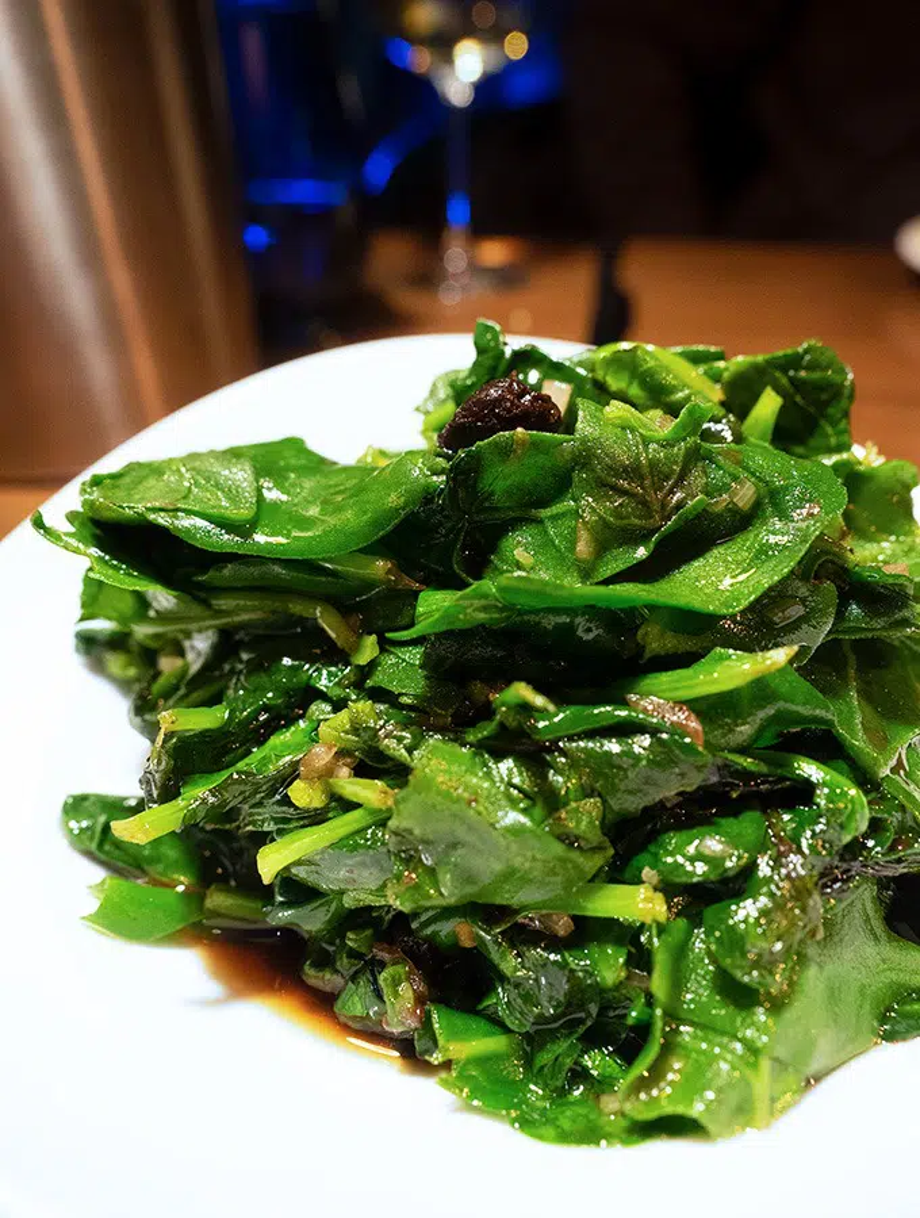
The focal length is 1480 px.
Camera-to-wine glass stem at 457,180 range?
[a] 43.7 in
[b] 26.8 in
b

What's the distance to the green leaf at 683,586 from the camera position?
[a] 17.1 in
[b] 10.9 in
b

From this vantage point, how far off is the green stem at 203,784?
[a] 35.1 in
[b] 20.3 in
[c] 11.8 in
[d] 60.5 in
c

